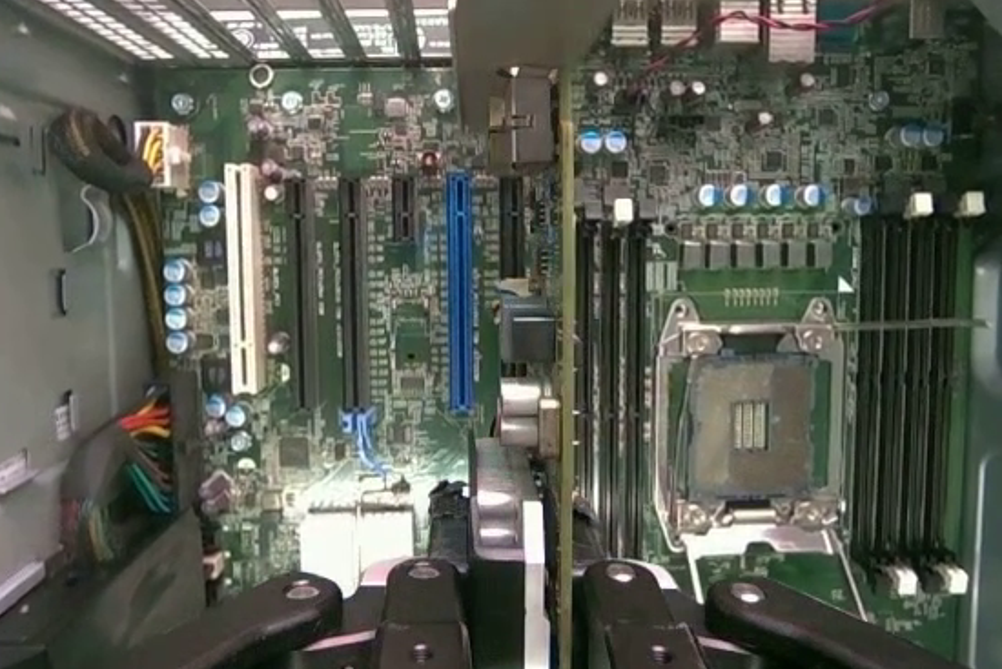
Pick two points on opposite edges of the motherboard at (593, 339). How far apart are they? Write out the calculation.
Actual span ≈ 31.5 cm
Endpoints: (169, 349), (965, 332)
Span in pixels = √((965 − 169)² + (349 − 332)²) = 796 px
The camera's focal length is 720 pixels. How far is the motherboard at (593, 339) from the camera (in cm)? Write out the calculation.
Distance = focal length × actual span / span in pixels = 720 × 31.5 / 796 = 28.5 cm
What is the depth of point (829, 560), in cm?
29.1
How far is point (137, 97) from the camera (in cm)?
27.1
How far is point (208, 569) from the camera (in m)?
0.280
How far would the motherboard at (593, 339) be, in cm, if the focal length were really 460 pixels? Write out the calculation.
Distance = focal length × actual span / span in pixels = 460 × 31.5 / 796 = 18.2 cm
